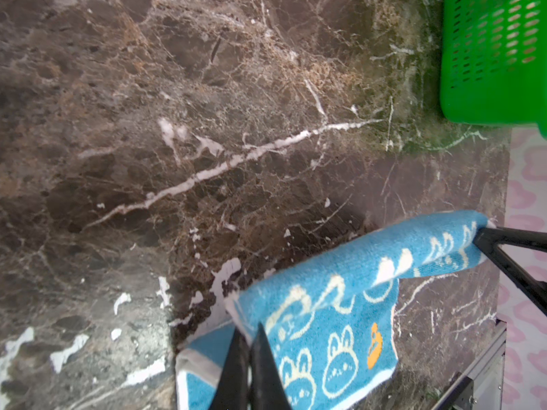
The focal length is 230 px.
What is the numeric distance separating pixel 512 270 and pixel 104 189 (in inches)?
12.19

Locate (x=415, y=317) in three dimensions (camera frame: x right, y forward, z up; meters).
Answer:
(0.196, 0.348, -0.147)

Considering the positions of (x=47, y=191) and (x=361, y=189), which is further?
(x=361, y=189)

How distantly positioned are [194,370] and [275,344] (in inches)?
2.31

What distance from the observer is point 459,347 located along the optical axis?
458mm

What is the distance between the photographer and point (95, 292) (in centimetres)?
12.1

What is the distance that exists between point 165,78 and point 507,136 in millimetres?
619

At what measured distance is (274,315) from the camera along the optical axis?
0.105 m

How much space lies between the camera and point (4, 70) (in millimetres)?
93

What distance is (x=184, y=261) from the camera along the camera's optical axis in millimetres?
150

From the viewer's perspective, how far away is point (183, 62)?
139 mm

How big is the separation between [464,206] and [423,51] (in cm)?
24.1

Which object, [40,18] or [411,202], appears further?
[411,202]

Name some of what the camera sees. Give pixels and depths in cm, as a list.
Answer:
- blue towel (337,319): 21.3 cm
- green basket (496,64): 26.3 cm

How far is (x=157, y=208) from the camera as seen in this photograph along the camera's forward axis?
0.137 metres

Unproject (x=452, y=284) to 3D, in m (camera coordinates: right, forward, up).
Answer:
(0.288, 0.411, -0.120)

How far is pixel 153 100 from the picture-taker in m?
0.131

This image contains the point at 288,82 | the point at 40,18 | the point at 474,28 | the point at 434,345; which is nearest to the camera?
the point at 40,18
